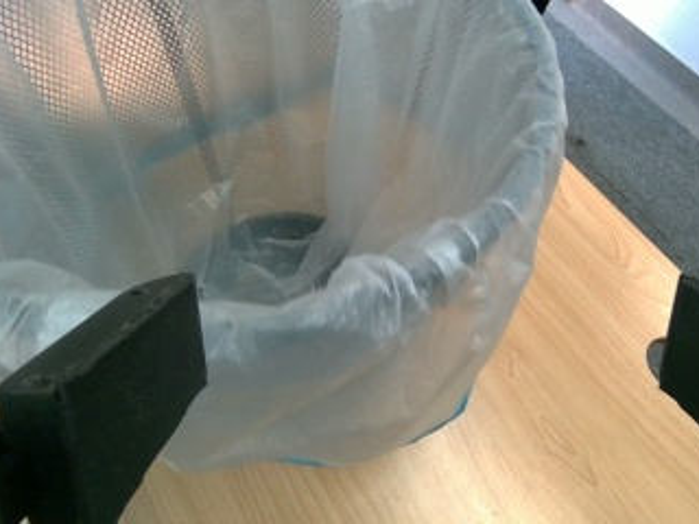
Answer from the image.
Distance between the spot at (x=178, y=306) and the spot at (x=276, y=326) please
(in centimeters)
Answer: 3.3 centimeters
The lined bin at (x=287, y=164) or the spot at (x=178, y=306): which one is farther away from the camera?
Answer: the lined bin at (x=287, y=164)
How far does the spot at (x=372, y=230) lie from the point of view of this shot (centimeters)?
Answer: 34.3 centimeters
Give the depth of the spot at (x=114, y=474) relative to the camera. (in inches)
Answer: 2.7 inches
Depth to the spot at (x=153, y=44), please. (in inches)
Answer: 10.4 inches
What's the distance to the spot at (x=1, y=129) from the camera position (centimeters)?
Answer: 21.0 centimeters
